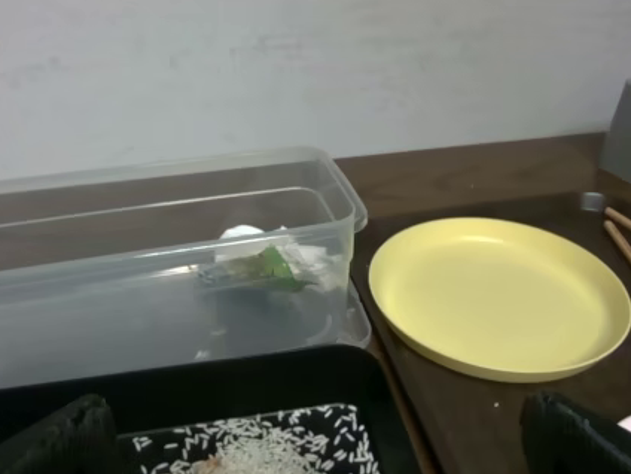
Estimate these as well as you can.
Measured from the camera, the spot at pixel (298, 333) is 32.2 cm away.
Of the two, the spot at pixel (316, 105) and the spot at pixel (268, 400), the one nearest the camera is the spot at pixel (268, 400).
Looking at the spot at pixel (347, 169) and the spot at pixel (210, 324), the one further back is the spot at pixel (347, 169).
